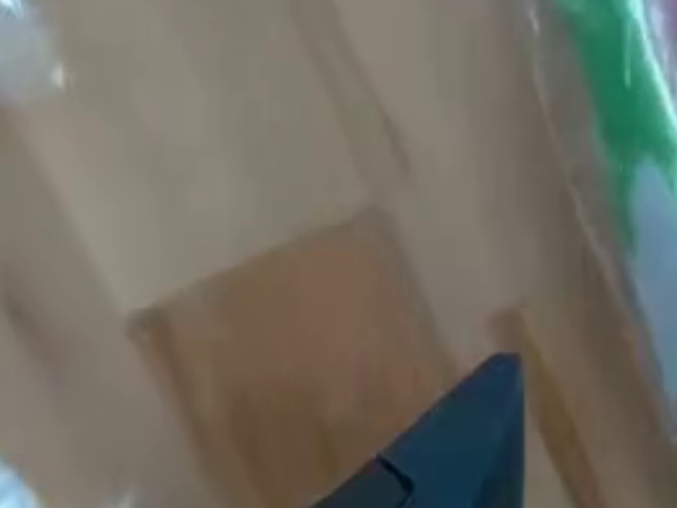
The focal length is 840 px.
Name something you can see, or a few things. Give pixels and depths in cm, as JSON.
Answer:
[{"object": "green-handled brush", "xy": [616, 159], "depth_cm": 11.6}]

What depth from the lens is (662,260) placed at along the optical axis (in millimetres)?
113

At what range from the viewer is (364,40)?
0.395 feet

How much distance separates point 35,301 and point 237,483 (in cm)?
3.6

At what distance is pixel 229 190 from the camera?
12.2 cm

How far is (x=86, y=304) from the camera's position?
12.3 cm

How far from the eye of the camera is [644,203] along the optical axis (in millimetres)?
114

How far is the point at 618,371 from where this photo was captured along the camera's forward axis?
0.12 meters

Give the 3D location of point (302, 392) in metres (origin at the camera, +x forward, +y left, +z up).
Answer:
(0.122, 0.004, -0.019)

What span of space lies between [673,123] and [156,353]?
0.257ft

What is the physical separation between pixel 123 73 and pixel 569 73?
6.2 cm

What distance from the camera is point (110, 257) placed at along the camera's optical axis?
0.402 ft

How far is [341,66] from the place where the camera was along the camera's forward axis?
0.12m

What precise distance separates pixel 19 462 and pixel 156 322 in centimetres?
2.5

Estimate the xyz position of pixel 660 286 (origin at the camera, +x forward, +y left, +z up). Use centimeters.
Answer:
(11.4, -4.6, -0.5)
